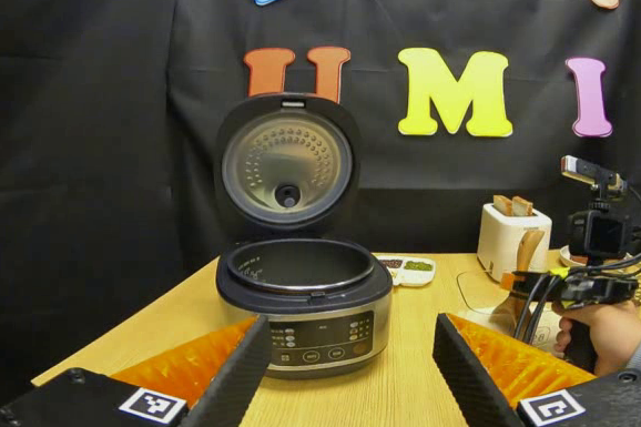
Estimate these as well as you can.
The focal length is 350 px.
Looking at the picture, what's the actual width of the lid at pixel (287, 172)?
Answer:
20.9 cm
